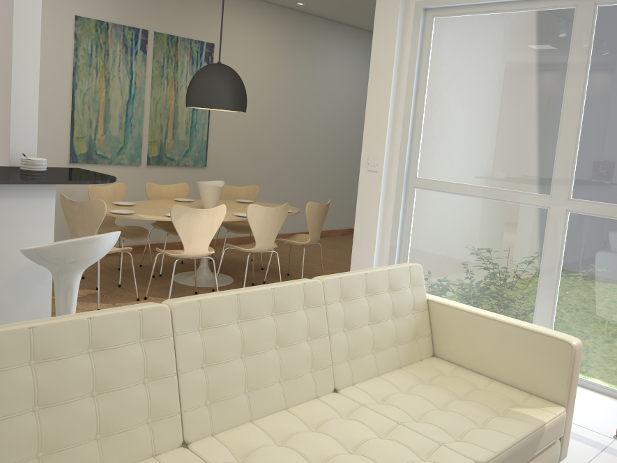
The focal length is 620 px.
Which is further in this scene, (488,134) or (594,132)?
(488,134)

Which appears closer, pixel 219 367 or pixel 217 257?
pixel 219 367

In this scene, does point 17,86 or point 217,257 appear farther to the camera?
point 217,257

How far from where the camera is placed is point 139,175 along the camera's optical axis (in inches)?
279

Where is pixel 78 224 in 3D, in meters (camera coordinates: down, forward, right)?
(-0.06, 5.03, -1.86)

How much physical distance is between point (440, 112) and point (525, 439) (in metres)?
3.04

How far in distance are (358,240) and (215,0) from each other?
3.80m

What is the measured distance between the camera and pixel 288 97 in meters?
8.47

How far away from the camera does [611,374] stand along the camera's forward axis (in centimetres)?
413

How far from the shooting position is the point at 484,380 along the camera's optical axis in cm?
305

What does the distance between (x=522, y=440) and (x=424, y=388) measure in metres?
0.52

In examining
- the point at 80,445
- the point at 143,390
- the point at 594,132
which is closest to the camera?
the point at 80,445

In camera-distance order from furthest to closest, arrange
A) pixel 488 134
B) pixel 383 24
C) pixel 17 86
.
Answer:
pixel 383 24 → pixel 488 134 → pixel 17 86

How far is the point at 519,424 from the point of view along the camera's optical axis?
2.59 m

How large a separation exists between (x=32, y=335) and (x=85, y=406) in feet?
0.93

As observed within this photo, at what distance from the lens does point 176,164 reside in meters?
7.38

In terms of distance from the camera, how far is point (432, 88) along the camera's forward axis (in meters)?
4.98

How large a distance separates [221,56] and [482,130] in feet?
13.1

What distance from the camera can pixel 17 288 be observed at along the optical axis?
323 cm

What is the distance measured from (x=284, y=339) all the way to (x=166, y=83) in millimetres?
5223

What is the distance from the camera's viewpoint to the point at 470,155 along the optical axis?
478cm

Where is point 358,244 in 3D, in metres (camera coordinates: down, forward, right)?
(0.11, 5.43, 0.44)

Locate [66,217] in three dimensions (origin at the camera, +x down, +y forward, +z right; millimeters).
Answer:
(-119, 5107, -1984)
